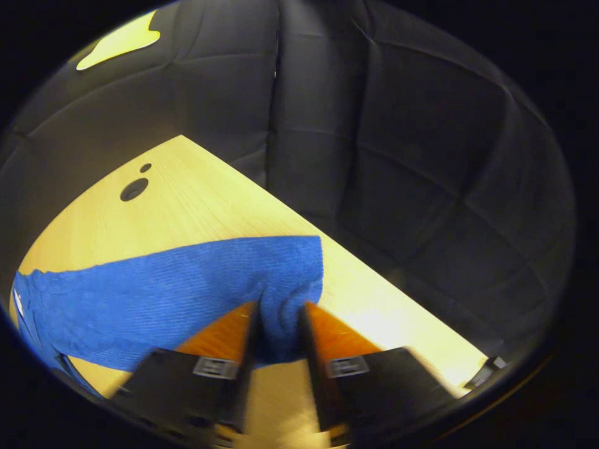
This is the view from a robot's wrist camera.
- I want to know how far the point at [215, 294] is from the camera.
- Maybe 5.5 in.
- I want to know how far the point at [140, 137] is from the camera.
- Maybe 10.8 in.
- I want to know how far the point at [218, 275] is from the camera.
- Maybe 5.9 in.
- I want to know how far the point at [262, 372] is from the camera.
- Maybe 4.1 in.
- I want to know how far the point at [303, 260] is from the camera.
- Maybe 6.3 in.
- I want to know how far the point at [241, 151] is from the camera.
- Maybe 21.4 in.
